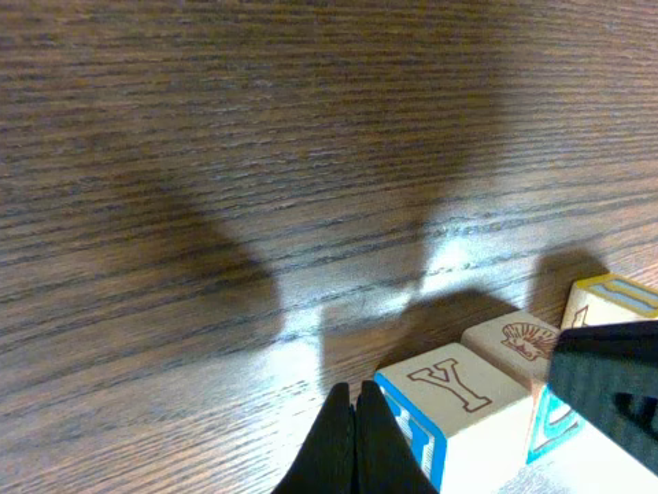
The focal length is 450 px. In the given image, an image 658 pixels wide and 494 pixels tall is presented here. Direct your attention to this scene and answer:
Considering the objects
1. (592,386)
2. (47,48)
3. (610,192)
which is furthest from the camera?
(610,192)

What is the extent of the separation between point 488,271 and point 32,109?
0.118 meters

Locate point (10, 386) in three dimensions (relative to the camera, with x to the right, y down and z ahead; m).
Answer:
(-0.055, 0.024, 0.081)

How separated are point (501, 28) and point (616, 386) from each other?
0.295 feet

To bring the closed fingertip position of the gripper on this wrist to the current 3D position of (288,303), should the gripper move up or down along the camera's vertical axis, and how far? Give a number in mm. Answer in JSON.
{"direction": "up", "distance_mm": 21}

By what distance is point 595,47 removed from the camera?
0.126 metres

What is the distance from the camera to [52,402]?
8.5 centimetres

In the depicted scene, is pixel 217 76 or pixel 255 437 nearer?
pixel 217 76

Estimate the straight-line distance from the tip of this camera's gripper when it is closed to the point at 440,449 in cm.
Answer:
2.5

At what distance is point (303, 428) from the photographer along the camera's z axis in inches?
4.64

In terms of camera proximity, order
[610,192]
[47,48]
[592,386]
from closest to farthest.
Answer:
[47,48]
[592,386]
[610,192]

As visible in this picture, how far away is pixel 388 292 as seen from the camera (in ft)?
0.385

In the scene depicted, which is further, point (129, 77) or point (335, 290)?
point (335, 290)

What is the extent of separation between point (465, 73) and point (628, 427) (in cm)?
9.2

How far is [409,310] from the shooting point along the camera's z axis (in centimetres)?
12.3

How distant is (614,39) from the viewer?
0.425ft

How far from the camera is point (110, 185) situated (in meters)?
0.078

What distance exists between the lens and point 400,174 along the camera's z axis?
0.107 meters

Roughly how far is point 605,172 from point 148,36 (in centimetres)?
14.7

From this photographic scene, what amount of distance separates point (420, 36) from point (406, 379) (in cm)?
8.5

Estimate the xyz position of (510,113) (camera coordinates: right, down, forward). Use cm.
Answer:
(5.0, -3.6, 11.8)

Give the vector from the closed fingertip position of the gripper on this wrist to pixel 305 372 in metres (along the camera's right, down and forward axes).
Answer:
(-0.012, -0.003, 0.017)

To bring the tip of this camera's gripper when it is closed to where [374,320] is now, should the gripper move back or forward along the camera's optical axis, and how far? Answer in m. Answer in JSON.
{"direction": "forward", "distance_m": 0.023}

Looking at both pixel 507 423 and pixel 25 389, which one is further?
pixel 507 423

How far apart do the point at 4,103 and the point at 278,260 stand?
53 mm

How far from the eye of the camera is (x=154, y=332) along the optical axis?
0.090 meters

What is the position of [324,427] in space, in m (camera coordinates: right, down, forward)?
(-0.001, 0.029, 0.072)
